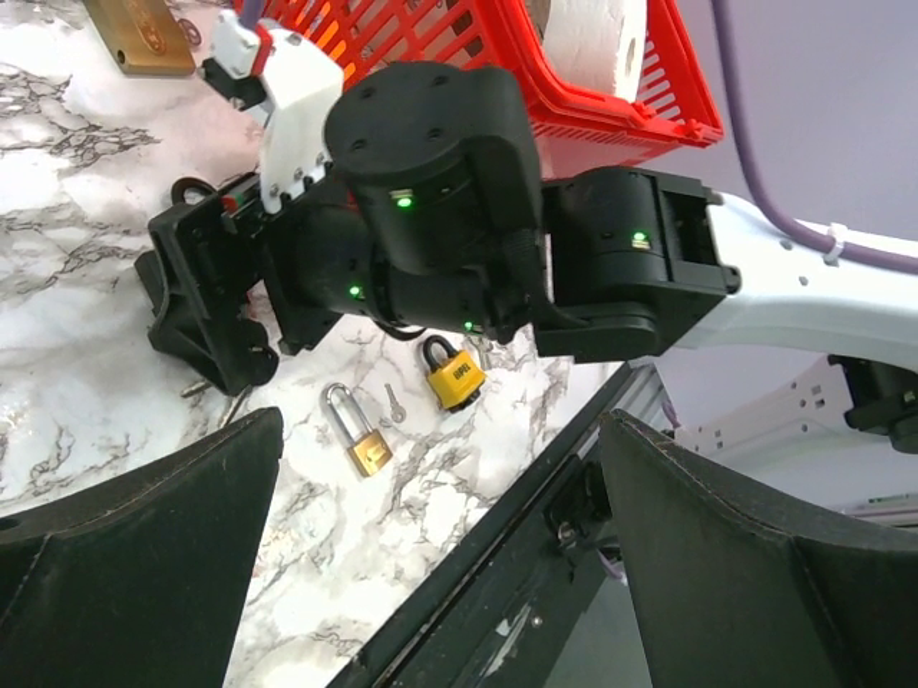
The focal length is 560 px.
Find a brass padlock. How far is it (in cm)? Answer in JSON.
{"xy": [367, 450], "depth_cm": 42.8}
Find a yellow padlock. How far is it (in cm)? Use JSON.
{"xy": [456, 379], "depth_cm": 50.3}
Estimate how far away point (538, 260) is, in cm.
22.2
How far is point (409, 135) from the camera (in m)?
0.187
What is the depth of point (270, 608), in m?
0.348
